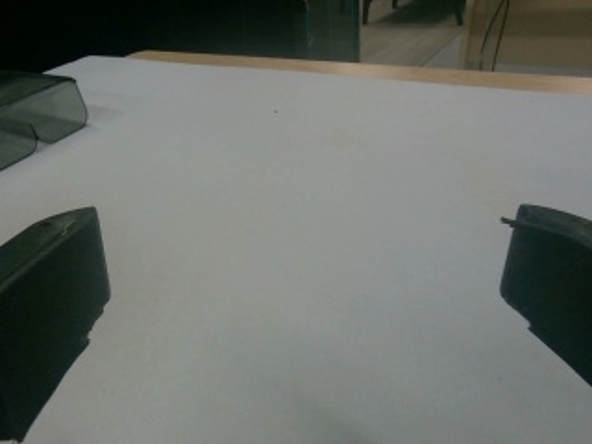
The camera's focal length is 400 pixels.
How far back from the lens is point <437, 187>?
26.0 cm.

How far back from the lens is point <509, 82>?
42.5 cm.

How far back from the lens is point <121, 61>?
62.1 cm.

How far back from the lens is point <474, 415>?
14.5 cm.

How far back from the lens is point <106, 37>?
95.7 cm.

